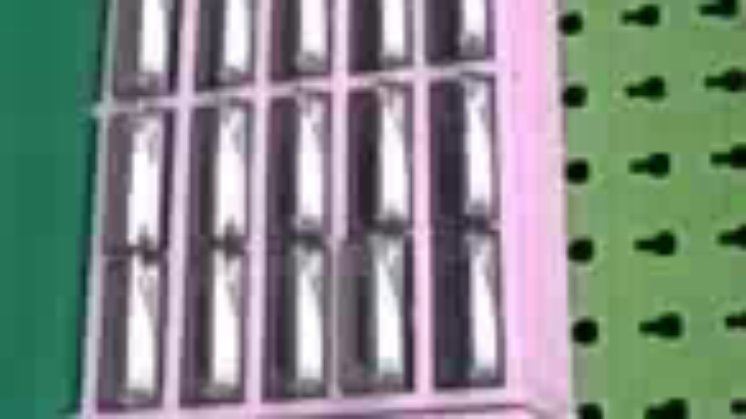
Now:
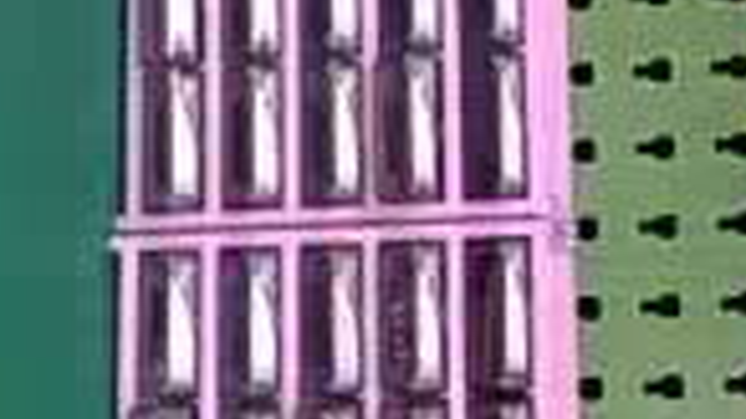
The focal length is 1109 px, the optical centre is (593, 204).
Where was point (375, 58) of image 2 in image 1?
[343, 240]
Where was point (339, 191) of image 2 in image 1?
[302, 383]
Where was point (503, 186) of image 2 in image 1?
[476, 373]
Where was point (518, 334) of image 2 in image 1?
out of view
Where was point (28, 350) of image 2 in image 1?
out of view
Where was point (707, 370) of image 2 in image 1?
out of view
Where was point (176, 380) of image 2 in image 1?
out of view
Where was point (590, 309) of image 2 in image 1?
out of view
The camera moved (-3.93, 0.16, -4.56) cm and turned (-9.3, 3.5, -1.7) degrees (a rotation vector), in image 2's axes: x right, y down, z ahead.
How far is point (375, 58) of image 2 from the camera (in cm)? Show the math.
Same point in image 1: (343, 240)
Lens distortion: small
With the camera's turn undone = (343, 240) rotated by (9.3, -3.5, 1.7) degrees = (270, 50)
Parallax in x = 270 − 375 = -105 px
Pixels from centre = 270 − 593 = -323 px
Depth = (focal length × move right − pixels from centre × move ahead) ÷ parallax = (1109 × (-3.93) − (-323) × (-4.56)) ÷ (-105) = (-4358.37 − 1472.88) ÷ (-105) = -5831.25 ÷ (-105) = 55.5 cm
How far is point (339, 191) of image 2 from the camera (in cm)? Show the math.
Same point in image 1: (302, 383)
Lens distortion: small
With the camera's turn undone = (302, 383) rotated by (9.3, -3.5, 1.7) degrees = (230, 193)
Parallax in x = 230 − 339 = -109 px
Pixels from centre = 230 − 593 = -363 px
Depth = (focal length × move right − pixels from centre × move ahead) ÷ parallax = (1109 × (-3.93) − (-363) × (-4.56)) ÷ (-109) = (-4358.37 − 1655.28) ÷ (-109) = -6013.65 ÷ (-109) = 55.2 cm
